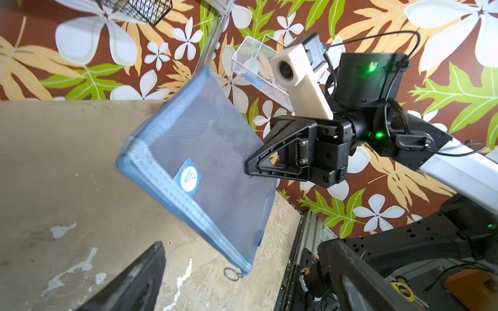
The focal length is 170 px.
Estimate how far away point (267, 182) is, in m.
0.231
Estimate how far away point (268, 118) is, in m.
0.723
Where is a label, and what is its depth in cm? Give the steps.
Pixel: (187, 178)
Opposite edges: (181, 187), (197, 169)
Size in pixels = √((197 − 181)² + (187 − 169)²) = 24 px
Actual size ≈ 1.7 cm
Depth = focal length × actual size / size in pixels = 170 × 1.7 / 24 = 12.0 cm
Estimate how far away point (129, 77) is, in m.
0.574
